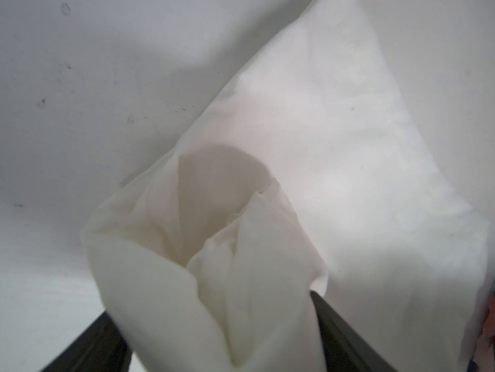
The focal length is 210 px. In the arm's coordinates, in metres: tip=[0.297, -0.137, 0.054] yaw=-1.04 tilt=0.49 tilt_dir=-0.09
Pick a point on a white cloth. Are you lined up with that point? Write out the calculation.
White cloth: at (300, 120)
Where the gripper would land: (202, 259)
Gap right in the picture ≈ 0.060 m
Gap up in the picture ≈ 0.083 m
Picture right, in the arm's axes = (cos(yaw), sin(yaw)) = (cos(-1.04), sin(-1.04)) = (0.506, -0.862)
Picture up, in the arm's axes = (-sin(yaw), cos(yaw)) = (0.862, 0.506)
Move = gap right × picture right + gap up × picture up = 0.060 × (0.506, -0.862) + 0.083 × (0.862, 0.506) = (0.102, -0.010) m
New position = tip + move = (0.297, -0.137) + (0.102, -0.010) = (0.399, -0.147) m
Length of the move = √(0.102² + (-0.010)²) = 0.102 m
Lined up (within 0.02 m)? 0.102 ≥ 0.02, so no
